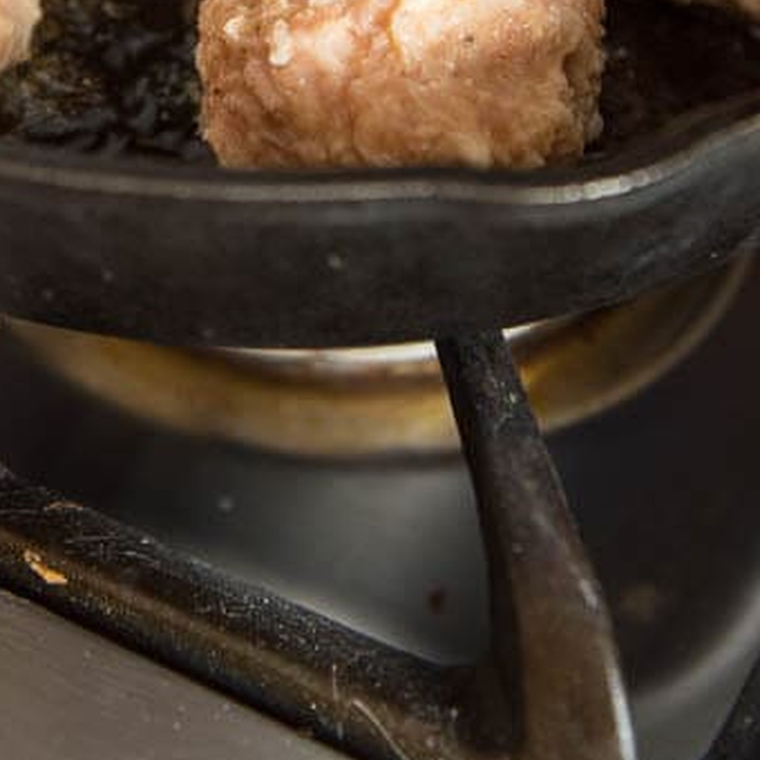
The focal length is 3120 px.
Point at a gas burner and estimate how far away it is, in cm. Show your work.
Location: (387, 378)
Endpoints: (10, 338), (709, 331)
Apparent size = sqrt((709 - 10)**2 + (338 - 331)**2) = 699 px
True size ~ 10.1 cm
Depth = focal length * true size / apparent size = 3120 * 10.1 / 699 = 45.1 cm
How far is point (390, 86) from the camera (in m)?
0.417
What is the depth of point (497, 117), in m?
0.421
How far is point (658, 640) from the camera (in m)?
0.416
